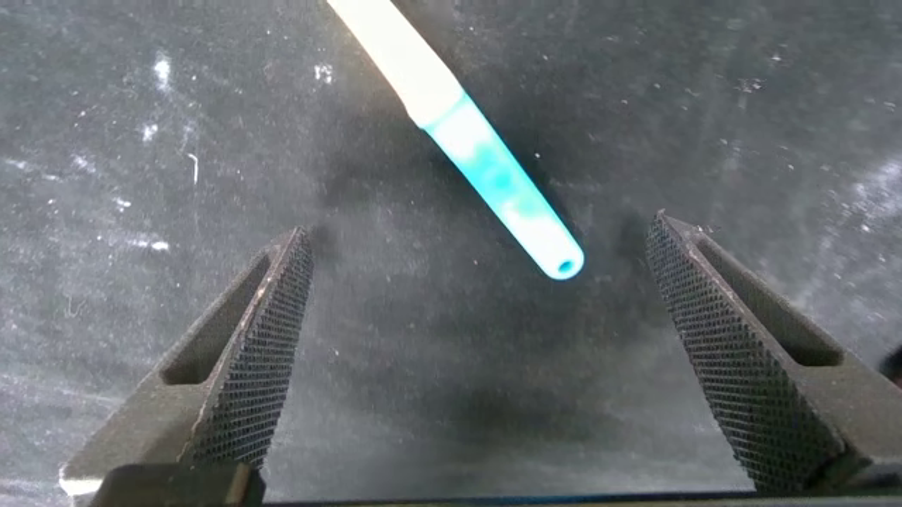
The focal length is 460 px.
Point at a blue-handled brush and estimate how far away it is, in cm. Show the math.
Location: (443, 110)
Edges: (441, 146), (483, 114)
Apparent size = sqrt((483 - 441)^2 + (146 - 114)^2) = 53 px
Physical size: about 1.4 cm
Distance = focal length * physical size / apparent size = 460 * 1.4 / 53 = 12.2 cm
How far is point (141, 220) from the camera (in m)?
0.137
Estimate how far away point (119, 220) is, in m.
0.137
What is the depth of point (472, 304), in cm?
15.4
